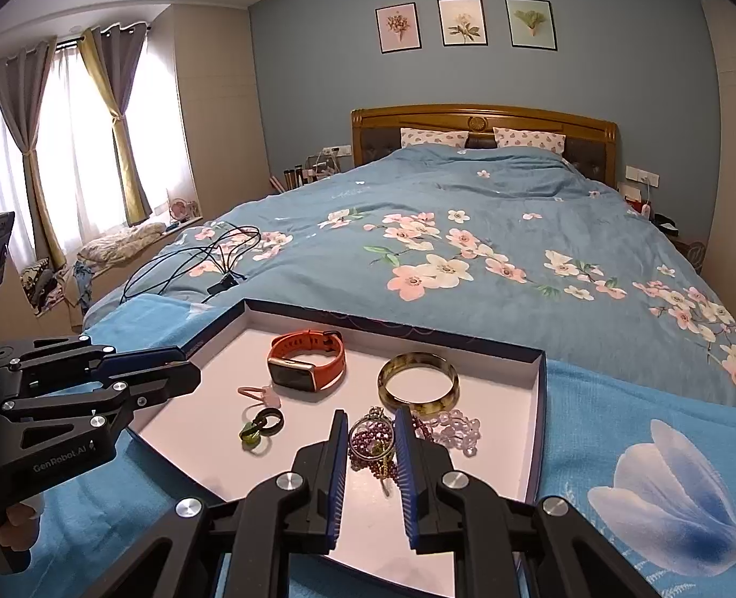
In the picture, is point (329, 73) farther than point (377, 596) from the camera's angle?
Yes

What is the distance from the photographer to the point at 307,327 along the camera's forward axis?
1.027 ft

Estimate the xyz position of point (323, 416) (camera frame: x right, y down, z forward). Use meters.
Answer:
(-0.033, 0.086, 0.229)

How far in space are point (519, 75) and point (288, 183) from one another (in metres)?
1.82

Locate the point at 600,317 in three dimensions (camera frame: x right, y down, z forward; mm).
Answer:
(371, 19, 433)

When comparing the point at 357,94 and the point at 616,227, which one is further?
the point at 357,94

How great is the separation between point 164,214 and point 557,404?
2.83 m

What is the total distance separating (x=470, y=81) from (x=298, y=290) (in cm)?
202.9

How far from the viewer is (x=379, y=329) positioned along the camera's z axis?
0.28m

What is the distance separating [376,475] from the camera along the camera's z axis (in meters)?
0.18

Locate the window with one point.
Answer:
[72, 145]

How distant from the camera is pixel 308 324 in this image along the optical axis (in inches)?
12.27

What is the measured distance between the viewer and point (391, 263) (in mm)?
557

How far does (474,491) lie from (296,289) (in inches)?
19.78

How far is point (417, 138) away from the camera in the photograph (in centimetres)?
191.8

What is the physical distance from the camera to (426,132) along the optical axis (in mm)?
1894

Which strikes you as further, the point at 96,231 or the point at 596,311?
the point at 96,231

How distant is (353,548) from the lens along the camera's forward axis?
14.0cm
